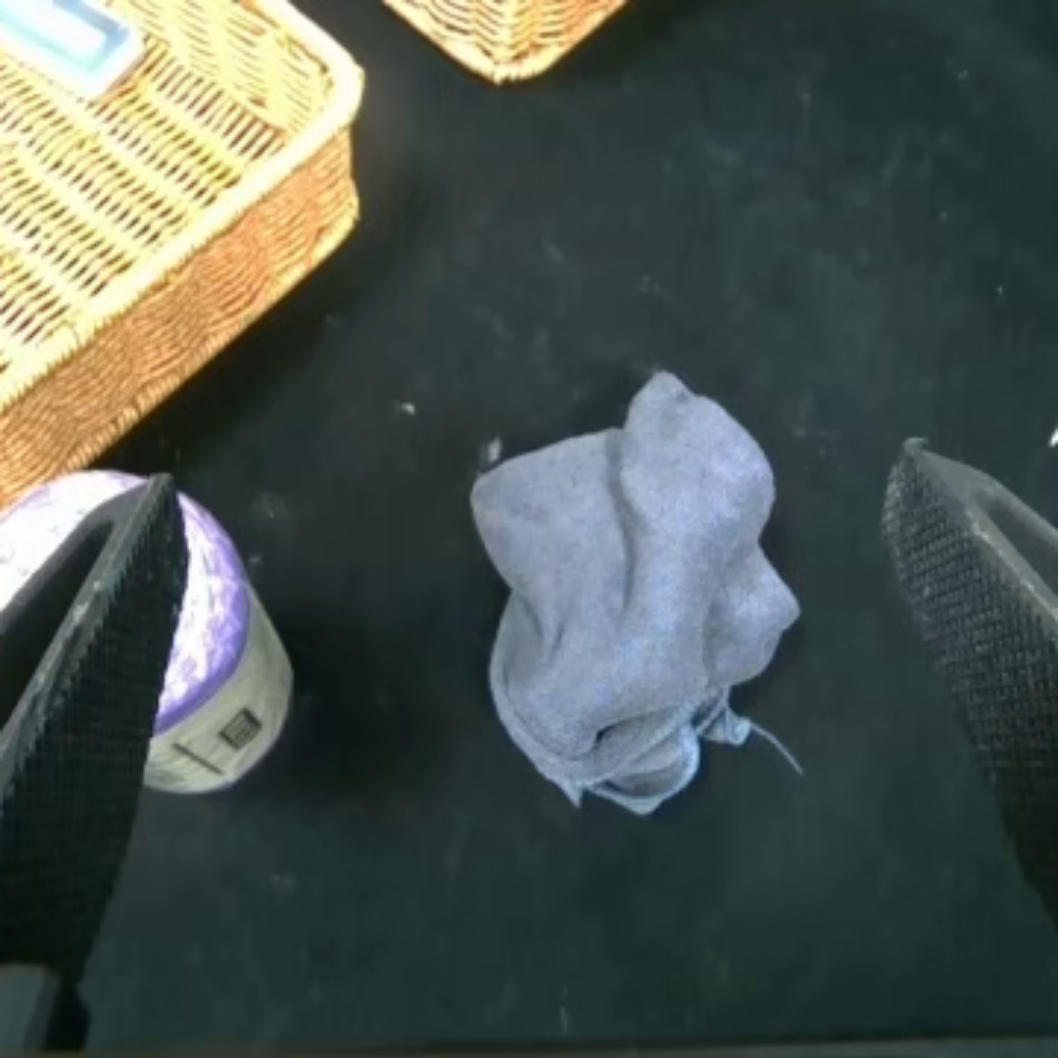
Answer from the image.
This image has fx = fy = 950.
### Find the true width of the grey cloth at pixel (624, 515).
95 millimetres

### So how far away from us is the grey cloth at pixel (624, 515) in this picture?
288 millimetres

